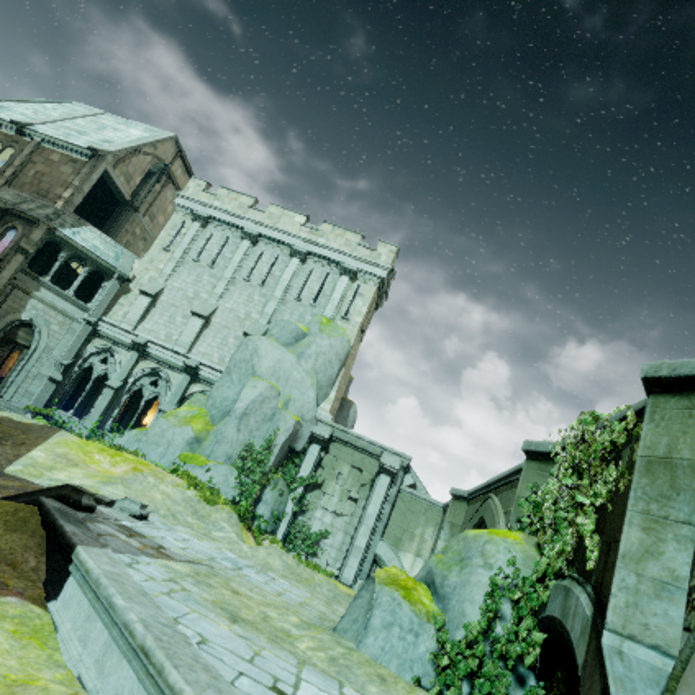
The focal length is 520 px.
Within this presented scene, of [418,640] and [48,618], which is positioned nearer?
[48,618]

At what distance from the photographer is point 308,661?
25.7 feet

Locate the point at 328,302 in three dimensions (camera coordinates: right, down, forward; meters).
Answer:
(-1.17, -2.65, 28.80)

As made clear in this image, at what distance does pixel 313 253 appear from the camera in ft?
98.0

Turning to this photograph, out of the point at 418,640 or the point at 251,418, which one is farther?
the point at 251,418

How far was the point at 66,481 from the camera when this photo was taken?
1608 cm

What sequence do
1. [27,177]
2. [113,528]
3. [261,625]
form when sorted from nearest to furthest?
[261,625] → [113,528] → [27,177]

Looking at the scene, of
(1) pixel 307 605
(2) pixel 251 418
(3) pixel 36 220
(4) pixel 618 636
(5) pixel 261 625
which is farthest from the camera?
(3) pixel 36 220

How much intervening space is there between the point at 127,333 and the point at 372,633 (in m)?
22.9

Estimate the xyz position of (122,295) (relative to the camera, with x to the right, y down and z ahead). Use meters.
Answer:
(-12.91, -3.07, 28.92)

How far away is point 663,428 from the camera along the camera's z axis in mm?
6372

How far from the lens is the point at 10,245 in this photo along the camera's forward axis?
85.2ft

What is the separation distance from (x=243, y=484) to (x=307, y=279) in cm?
1219

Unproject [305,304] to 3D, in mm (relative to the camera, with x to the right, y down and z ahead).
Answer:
(-2457, -2581, 28981)

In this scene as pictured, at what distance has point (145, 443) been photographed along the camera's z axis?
24.3 m

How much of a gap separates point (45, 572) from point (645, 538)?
26.9 feet

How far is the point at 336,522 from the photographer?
80.7 ft

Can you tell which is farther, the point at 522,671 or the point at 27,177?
the point at 27,177

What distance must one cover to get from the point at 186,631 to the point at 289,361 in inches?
783

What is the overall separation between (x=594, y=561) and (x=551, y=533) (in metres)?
1.29

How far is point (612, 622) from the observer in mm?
5855

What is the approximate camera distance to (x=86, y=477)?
16.8 m

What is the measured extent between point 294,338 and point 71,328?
12078 millimetres
